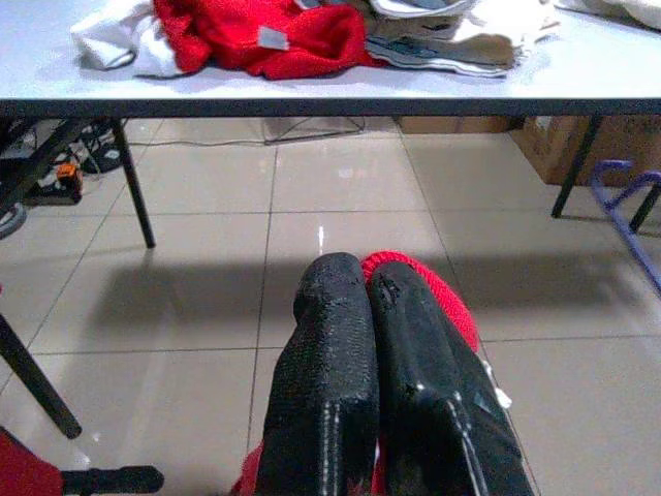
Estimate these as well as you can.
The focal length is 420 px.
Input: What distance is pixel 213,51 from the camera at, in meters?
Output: Maybe 0.399 meters.
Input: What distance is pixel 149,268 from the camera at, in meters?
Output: Maybe 1.188 meters.
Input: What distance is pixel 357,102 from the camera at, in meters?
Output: Maybe 0.364 meters.
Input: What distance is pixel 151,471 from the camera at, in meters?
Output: Maybe 0.773 meters.
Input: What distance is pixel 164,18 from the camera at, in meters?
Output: Maybe 0.373 meters.
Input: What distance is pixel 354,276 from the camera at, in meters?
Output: Maybe 0.084 meters.
